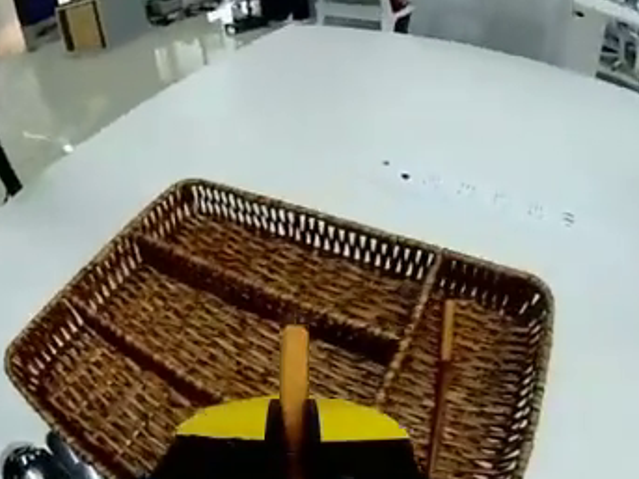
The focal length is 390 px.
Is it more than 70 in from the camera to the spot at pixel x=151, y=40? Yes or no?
Yes.
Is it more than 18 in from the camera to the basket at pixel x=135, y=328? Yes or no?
No.
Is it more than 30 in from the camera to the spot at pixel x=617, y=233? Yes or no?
No.
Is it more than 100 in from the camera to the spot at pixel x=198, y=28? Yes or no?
Yes.
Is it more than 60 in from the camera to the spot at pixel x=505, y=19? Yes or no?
No.
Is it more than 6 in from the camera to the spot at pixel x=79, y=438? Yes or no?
Yes.
